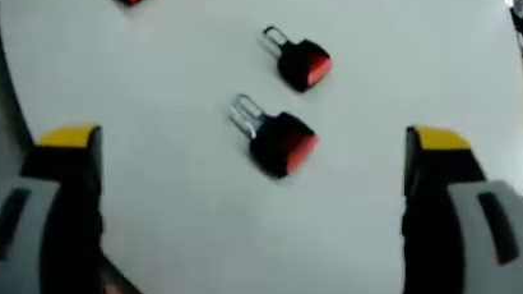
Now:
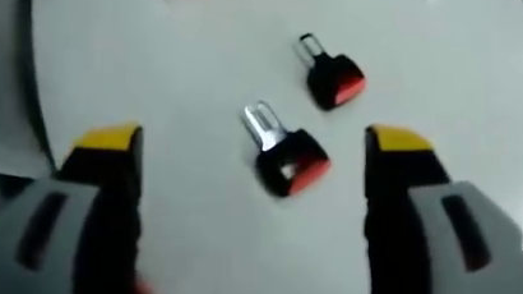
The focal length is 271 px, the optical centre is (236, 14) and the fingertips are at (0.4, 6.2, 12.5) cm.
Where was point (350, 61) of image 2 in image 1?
[313, 45]
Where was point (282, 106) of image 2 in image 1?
[259, 95]
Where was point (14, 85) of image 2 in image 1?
[2, 125]
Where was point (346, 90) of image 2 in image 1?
[315, 70]
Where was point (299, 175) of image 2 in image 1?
[291, 155]
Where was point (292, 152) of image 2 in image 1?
[280, 135]
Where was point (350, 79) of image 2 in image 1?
[317, 61]
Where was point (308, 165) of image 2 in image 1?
[297, 144]
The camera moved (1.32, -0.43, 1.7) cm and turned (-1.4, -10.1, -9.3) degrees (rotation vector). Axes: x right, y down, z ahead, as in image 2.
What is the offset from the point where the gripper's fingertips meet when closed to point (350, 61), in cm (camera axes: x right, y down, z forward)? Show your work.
In image 1: (313, 45)
Lens distortion: too large to triangulate
Estimated depth ≈ 26.1 cm
Right of the camera ≈ 11.8 cm
Down from the camera ≈ 4.9 cm
Offset = (right, down, depth) - fingertips = (11.8, 4.9, 26.1) - (0.4, 6.2, 12.5) = (11.4, -1.3, 13.6) cm
Would closing now pinch that exact spot? no
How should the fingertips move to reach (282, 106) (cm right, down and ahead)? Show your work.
In image 1: (259, 95)
Lens distortion: too large to triangulate
Estimated depth ≈ 25.1 cm
Right of the camera ≈ 4.5 cm
Down from the camera ≈ 9.0 cm
Offset = (right, down, depth) - fingertips = (4.5, 9.0, 25.1) - (0.4, 6.2, 12.5) = (4.1, 2.8, 12.6) cm
Would closing now pinch that exact spot? no
